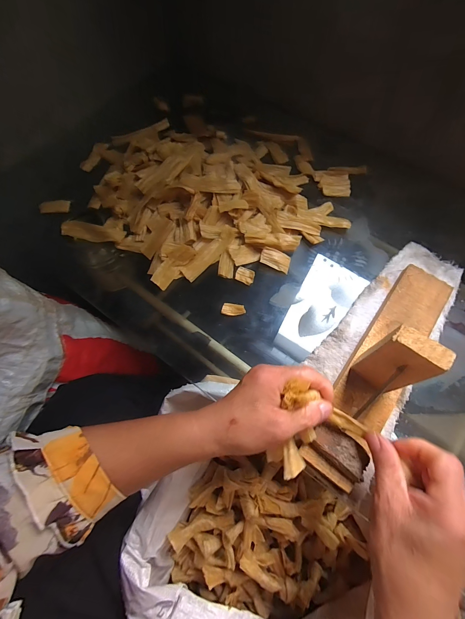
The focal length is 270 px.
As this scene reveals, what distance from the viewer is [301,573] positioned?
0.349m

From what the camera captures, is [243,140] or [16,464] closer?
[16,464]

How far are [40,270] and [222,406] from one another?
0.528m

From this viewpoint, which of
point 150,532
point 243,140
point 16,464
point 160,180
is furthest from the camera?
point 243,140

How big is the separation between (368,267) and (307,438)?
0.247 metres

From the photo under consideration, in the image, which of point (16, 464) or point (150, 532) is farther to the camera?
point (150, 532)

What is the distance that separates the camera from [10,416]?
30.9 cm

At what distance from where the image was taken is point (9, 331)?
0.985 feet

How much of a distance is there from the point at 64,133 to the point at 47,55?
112mm

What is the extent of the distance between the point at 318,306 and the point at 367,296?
0.065 m

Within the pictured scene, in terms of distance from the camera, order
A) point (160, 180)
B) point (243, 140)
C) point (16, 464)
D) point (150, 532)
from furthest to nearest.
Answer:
1. point (243, 140)
2. point (160, 180)
3. point (150, 532)
4. point (16, 464)

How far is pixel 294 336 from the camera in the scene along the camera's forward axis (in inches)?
13.65

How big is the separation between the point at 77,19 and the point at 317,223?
514 millimetres

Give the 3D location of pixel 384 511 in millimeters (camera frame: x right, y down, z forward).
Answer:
(118, 157, 214)

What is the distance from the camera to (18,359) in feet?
1.036

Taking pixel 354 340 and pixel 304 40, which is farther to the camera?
pixel 304 40

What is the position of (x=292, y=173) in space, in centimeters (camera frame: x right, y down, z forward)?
(10.0, -22.8, 45.8)

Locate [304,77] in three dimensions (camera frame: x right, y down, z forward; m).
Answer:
(0.120, -0.388, 0.459)

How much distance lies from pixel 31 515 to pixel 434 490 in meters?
0.307

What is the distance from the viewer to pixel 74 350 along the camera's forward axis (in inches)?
16.02

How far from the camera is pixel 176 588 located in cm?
32.5

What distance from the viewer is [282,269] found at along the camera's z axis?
380mm

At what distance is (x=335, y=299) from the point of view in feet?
1.195
